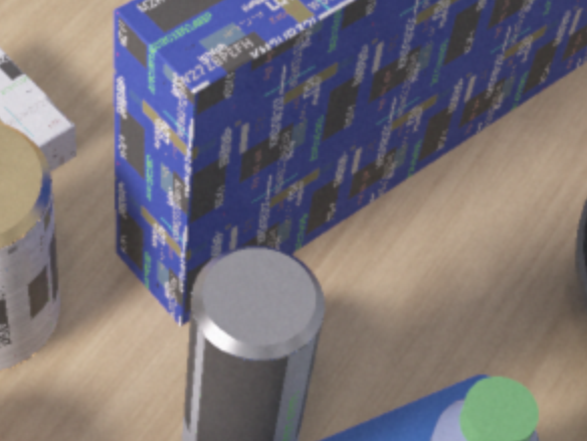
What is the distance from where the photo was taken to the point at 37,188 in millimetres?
654

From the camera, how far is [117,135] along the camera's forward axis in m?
0.687

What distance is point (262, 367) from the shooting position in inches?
23.57

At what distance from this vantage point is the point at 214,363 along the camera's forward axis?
0.607 meters
